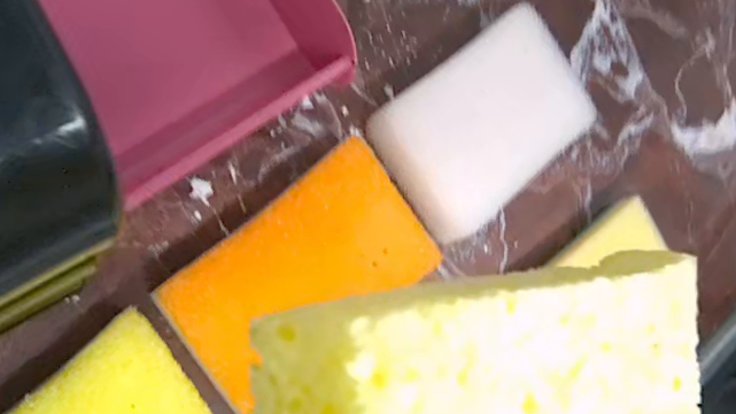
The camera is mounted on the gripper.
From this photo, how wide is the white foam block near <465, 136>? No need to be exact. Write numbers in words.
Seven centimetres.
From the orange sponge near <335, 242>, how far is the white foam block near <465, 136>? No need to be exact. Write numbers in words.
Eight centimetres.
